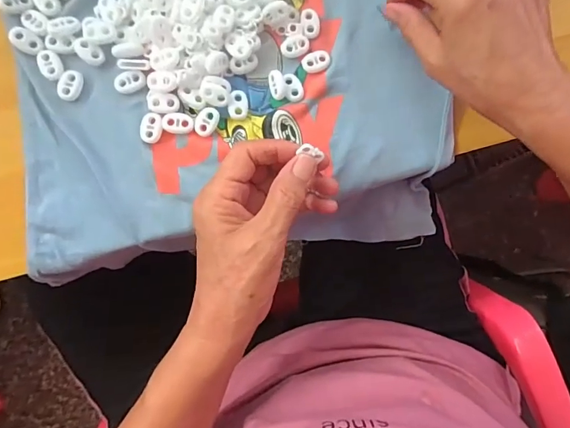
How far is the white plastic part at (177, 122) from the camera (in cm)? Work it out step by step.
Opposite edges: (161, 123), (193, 123)
Physical size ≈ 2.4 cm
Size in the image = 193 − 161 = 32 px
Focal length ≈ 410 px
Distance from the camera = focal length × physical size / size in the image = 410 × 2.4 / 32 = 30.8 cm
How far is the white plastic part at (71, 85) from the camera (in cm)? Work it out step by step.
Opposite edges: (70, 70), (70, 101)
Physical size ≈ 2.3 cm
Size in the image = 101 − 70 = 31 px
Distance from the camera = focal length × physical size / size in the image = 410 × 2.3 / 31 = 30.4 cm
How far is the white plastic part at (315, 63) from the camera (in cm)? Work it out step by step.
Opposite edges: (300, 61), (330, 61)
Physical size ≈ 2.3 cm
Size in the image = 330 − 300 = 30 px
Distance from the camera = focal length × physical size / size in the image = 410 × 2.3 / 30 = 31.4 cm
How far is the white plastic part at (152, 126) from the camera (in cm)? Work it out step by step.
Opposite edges: (151, 112), (151, 144)
Physical size ≈ 2.4 cm
Size in the image = 144 − 112 = 32 px
Distance from the camera = focal length × physical size / size in the image = 410 × 2.4 / 32 = 30.8 cm
